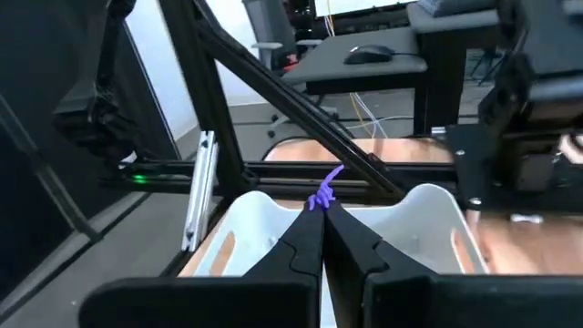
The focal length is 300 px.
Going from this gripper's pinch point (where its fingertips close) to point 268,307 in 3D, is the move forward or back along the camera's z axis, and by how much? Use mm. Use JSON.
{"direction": "back", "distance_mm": 75}

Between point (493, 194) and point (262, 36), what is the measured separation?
2388 mm

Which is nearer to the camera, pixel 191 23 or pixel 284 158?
pixel 191 23

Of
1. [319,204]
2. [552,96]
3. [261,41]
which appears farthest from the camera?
[261,41]

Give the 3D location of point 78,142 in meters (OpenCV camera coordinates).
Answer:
(-0.355, -0.034, 0.475)

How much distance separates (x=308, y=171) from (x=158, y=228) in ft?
5.44

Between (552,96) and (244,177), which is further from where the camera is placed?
(244,177)

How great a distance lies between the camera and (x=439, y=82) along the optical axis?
0.69 m

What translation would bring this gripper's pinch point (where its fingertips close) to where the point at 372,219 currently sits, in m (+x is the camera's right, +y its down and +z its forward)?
(0.061, 0.035, 0.173)

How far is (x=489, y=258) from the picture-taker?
0.909ft

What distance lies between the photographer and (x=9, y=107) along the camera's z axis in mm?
1484

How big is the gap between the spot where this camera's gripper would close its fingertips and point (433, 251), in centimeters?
19.3

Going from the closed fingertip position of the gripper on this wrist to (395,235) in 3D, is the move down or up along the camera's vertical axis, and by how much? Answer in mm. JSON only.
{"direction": "down", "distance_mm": 50}

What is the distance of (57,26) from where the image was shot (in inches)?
65.75

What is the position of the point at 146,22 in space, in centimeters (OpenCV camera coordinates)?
(-116.9, -109.5, 226.4)

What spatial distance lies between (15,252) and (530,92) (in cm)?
218.0

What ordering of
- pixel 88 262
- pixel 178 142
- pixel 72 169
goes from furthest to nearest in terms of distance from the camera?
pixel 178 142
pixel 72 169
pixel 88 262

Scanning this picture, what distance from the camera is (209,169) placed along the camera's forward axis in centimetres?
38.6

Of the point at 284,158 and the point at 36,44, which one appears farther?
the point at 36,44

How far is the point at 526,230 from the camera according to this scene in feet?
0.98

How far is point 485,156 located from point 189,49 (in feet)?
1.26

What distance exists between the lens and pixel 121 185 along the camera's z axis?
517 mm

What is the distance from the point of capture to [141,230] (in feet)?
5.88

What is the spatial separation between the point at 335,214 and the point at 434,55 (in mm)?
693

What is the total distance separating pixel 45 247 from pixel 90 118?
1.74 metres

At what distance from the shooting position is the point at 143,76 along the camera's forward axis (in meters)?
2.12

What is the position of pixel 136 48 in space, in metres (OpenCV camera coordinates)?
(-1.129, -0.806, 2.053)
